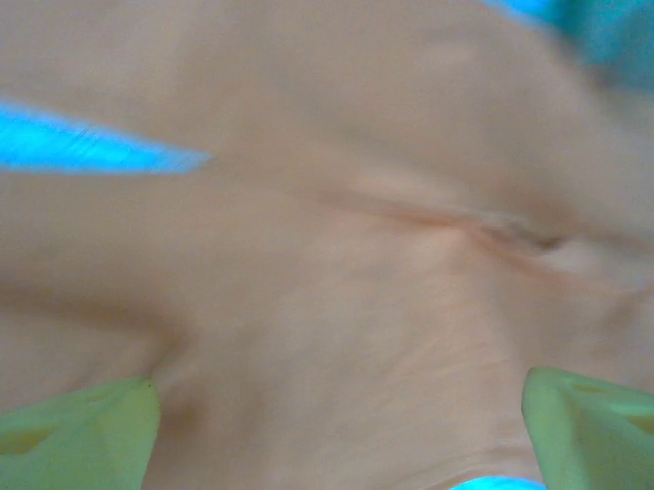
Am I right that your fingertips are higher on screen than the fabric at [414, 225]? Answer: No
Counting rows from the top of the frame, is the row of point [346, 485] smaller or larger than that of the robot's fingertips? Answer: Larger
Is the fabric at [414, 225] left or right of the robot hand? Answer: Right
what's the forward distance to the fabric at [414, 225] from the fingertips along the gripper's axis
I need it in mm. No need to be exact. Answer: Around 214mm
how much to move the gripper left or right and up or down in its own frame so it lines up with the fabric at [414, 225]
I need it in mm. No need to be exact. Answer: 62mm to the right, then 48mm down
